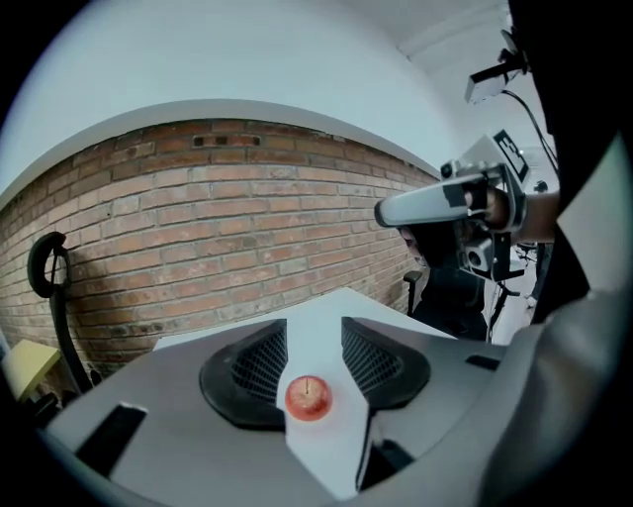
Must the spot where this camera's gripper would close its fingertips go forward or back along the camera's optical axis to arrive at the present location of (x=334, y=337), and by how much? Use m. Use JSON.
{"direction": "forward", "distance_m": 0.275}

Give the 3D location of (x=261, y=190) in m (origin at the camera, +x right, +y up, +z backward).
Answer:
(-0.178, 0.201, -0.453)

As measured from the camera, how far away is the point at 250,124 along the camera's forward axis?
0.389 metres

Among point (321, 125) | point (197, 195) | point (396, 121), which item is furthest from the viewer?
point (396, 121)

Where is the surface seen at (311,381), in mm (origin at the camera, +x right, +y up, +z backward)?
(-8, -210, -195)

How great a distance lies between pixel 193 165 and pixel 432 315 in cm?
155.1

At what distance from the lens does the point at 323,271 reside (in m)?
0.613

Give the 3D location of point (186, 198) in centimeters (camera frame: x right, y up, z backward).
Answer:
(-37.9, 15.6, -34.2)

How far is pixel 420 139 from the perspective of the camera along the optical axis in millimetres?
715

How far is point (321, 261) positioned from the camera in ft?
1.978

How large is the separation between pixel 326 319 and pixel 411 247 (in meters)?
0.395

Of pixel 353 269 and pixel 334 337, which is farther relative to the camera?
pixel 353 269

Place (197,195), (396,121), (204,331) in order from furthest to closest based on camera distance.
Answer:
1. (396,121)
2. (204,331)
3. (197,195)

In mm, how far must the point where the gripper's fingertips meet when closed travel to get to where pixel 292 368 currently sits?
293

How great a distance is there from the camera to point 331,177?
1.887 ft

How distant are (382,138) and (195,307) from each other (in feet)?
3.154

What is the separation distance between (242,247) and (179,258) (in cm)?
20.0

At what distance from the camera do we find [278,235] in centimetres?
50.2

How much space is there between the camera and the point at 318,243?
23.01 inches

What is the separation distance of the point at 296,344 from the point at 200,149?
0.643 m

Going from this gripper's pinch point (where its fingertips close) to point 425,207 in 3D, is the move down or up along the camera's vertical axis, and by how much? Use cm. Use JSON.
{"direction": "up", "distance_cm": 8.8}

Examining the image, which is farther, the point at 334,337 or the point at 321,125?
the point at 321,125

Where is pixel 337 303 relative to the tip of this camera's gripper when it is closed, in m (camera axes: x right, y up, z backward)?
(0.076, -0.146, -0.444)

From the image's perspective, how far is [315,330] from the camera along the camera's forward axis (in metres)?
0.422

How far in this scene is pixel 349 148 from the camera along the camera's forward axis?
598 mm

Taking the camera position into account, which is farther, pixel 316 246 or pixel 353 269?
pixel 353 269

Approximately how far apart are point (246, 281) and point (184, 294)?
206 mm
